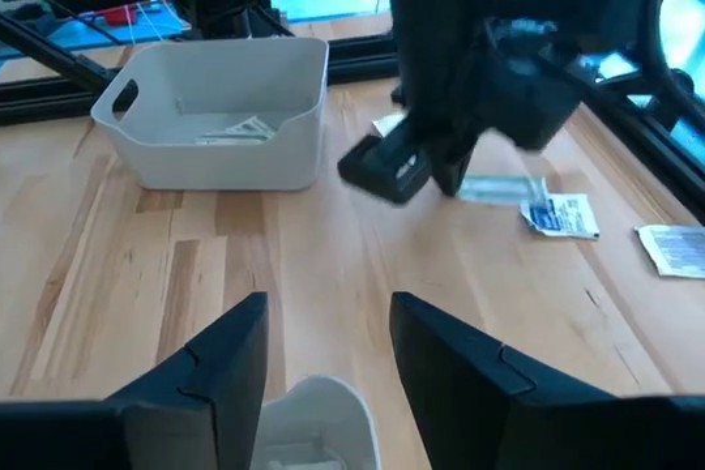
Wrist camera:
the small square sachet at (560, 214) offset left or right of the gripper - right: 201 millimetres
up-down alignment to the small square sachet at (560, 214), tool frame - down: 45 millimetres
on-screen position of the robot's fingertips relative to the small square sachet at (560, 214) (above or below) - below
